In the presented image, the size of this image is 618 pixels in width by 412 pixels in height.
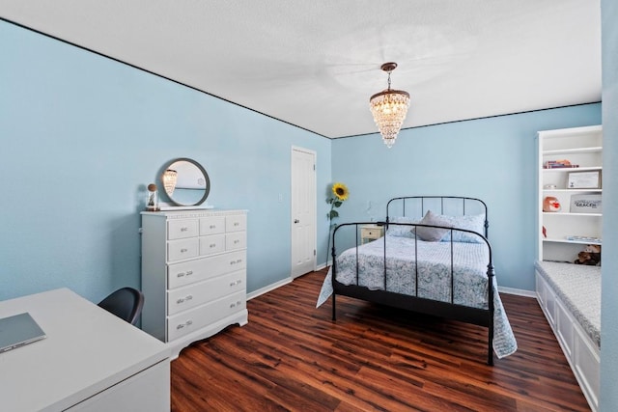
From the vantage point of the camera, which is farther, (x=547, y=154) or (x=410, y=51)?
(x=547, y=154)

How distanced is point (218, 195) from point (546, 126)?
13.9ft

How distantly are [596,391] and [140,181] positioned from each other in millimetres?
3634

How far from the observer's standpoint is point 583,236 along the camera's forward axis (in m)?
3.34

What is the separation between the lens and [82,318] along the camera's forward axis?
48.0 inches

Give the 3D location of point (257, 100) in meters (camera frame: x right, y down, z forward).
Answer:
(-0.62, -1.26, 3.25)

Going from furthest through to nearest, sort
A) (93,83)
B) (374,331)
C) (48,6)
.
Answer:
(374,331), (93,83), (48,6)

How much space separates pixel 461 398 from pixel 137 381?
192 centimetres

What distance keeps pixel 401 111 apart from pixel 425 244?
6.13 ft

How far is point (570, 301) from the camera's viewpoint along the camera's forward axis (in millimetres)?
2115

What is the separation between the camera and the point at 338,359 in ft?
7.30

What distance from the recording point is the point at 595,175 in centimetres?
320

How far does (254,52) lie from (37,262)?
7.27ft

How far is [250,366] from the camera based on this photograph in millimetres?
2143

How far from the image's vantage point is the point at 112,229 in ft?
7.52

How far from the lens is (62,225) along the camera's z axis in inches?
79.4

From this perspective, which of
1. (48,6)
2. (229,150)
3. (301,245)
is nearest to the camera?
(48,6)

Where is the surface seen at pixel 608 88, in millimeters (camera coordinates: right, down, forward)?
(936, -368, 849)

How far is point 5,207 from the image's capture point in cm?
178

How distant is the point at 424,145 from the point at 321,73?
253 centimetres

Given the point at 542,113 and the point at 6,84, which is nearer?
the point at 6,84

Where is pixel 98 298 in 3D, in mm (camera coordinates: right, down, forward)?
(-1712, 756, 2215)

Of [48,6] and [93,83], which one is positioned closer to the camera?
[48,6]
